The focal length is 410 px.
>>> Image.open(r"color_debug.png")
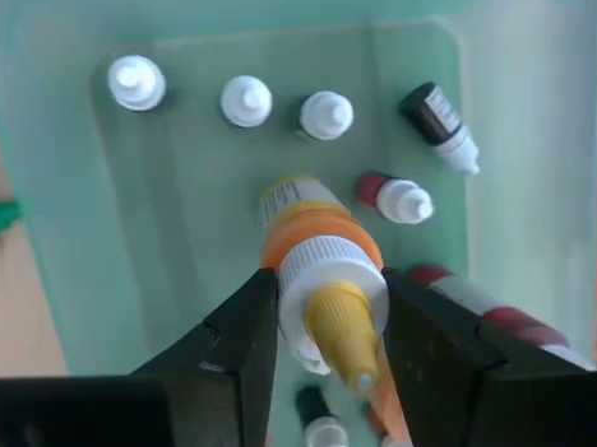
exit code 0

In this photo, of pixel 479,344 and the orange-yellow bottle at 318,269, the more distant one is the orange-yellow bottle at 318,269.
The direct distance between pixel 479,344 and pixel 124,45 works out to 7 inches.
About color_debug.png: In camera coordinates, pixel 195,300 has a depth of 8 inches.
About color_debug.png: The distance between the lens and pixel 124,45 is 7 inches.
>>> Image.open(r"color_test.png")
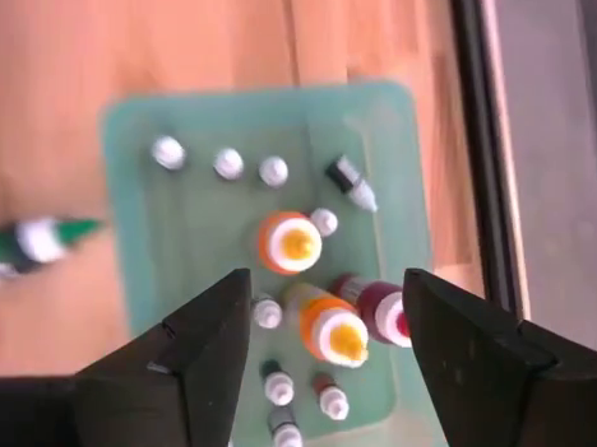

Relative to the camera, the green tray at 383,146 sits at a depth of 13 inches.
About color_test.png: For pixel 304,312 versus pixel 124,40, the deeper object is pixel 124,40.
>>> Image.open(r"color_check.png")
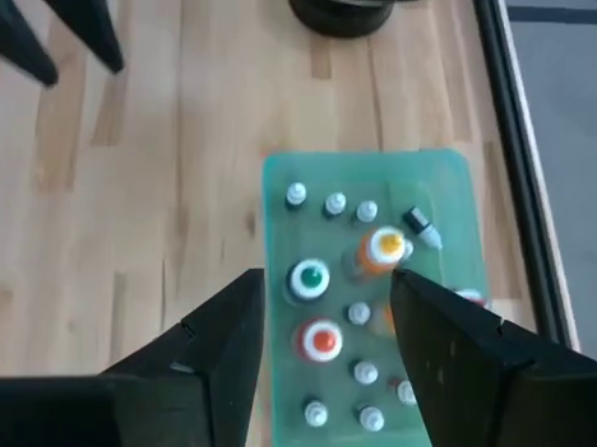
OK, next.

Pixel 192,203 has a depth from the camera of 16 inches.
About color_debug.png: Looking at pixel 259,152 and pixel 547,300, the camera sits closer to pixel 259,152.
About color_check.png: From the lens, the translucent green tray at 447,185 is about 17 inches away.
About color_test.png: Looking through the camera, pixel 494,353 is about 3 inches away.
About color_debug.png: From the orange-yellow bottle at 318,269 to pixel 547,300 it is 8 inches.
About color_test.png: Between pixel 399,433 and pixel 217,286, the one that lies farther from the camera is pixel 399,433.
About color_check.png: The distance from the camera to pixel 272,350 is 15 inches.
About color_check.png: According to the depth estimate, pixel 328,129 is 17 inches from the camera.
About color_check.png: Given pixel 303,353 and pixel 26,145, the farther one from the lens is pixel 26,145.
